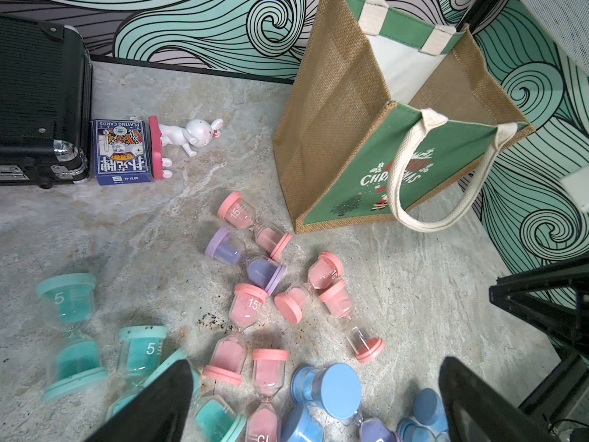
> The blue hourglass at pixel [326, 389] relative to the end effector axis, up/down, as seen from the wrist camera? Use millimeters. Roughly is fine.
down: 155
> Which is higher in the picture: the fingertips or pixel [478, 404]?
the fingertips
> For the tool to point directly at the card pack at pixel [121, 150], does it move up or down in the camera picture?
up
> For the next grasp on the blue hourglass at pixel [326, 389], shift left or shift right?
right
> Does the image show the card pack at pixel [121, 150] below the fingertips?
no
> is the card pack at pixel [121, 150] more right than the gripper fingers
no
